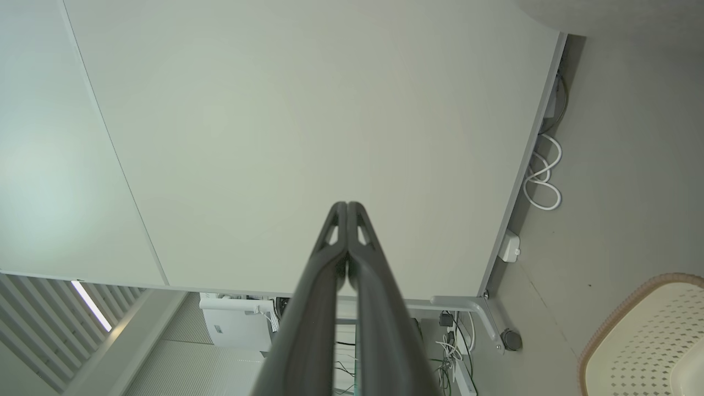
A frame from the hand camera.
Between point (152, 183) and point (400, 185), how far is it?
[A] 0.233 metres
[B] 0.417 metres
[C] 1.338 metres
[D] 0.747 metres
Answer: [D] 0.747 metres
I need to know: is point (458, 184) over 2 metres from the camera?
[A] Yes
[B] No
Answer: [B] No
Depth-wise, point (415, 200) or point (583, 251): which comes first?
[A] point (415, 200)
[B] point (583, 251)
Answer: [B] point (583, 251)
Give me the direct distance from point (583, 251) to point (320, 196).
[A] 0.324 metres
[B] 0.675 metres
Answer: [B] 0.675 metres
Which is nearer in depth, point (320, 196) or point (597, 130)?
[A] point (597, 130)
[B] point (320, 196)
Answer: [A] point (597, 130)
